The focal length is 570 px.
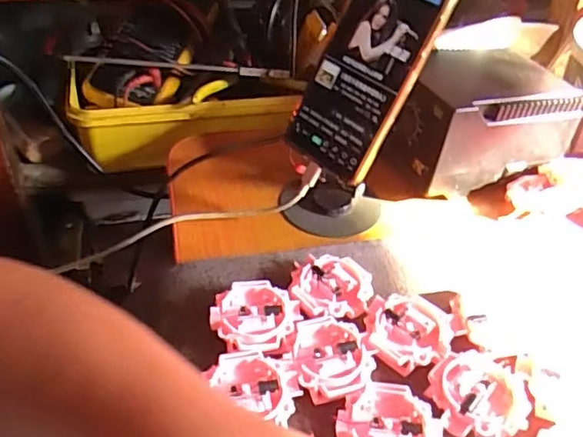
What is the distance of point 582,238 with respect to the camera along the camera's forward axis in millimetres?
447

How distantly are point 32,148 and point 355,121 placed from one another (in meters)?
0.354

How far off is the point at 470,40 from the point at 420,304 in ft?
1.014

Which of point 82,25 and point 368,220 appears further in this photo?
point 82,25

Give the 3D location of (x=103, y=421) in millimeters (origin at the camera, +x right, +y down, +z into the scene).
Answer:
(-70, 75, 210)

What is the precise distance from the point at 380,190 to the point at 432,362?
0.186 meters

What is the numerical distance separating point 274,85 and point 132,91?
14.9 centimetres

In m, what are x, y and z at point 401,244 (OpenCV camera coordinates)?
(0.085, 0.020, 0.435)

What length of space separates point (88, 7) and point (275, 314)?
48.6cm

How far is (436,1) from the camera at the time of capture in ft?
1.184

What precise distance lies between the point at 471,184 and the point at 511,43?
19.0 centimetres

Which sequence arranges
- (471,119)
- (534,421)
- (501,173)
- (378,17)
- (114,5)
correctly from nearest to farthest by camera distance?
(534,421), (378,17), (471,119), (501,173), (114,5)

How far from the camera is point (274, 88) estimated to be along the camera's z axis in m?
0.612

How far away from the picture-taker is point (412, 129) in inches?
18.65

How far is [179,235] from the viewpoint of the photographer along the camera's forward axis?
440 mm

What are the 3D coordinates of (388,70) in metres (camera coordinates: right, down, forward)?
(0.065, -0.100, 0.382)

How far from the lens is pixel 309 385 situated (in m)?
0.317

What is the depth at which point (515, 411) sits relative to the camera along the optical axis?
31.6 centimetres

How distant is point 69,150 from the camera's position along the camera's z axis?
1.898 feet

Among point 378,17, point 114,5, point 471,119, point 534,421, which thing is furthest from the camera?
point 114,5

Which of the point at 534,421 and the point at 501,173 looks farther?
the point at 501,173

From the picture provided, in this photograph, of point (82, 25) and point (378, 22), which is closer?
point (378, 22)

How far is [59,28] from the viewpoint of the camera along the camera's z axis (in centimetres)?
66.3
